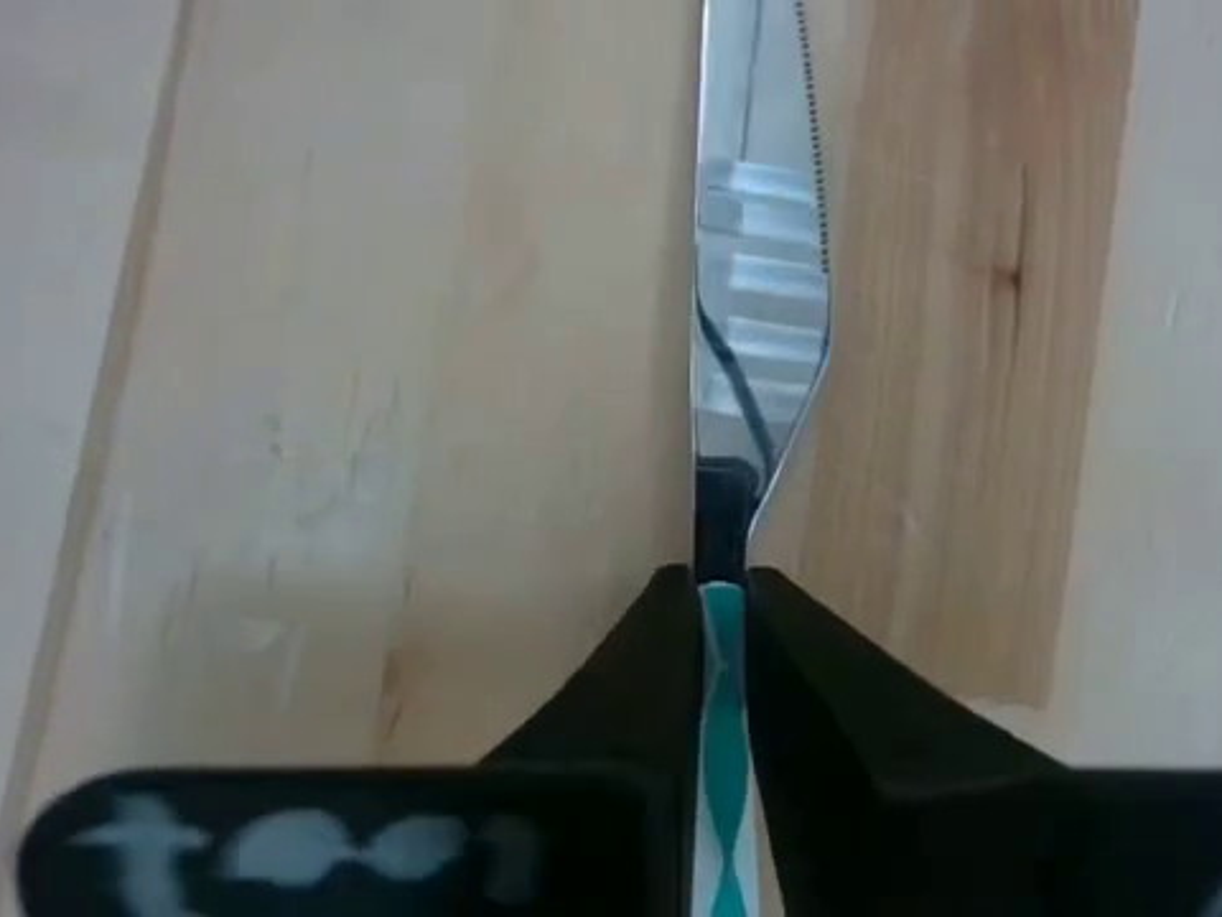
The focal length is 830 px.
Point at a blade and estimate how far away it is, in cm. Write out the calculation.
Location: (762, 207)
Endpoints: (696, 270), (826, 270)
Apparent size = 826 − 696 = 130 px
Real size ≈ 1.6 cm
Depth = focal length × real size / apparent size = 830 × 1.6 / 130 = 10.2 cm
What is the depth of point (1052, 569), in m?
0.100
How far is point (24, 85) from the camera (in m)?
0.085
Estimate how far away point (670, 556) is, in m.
0.097
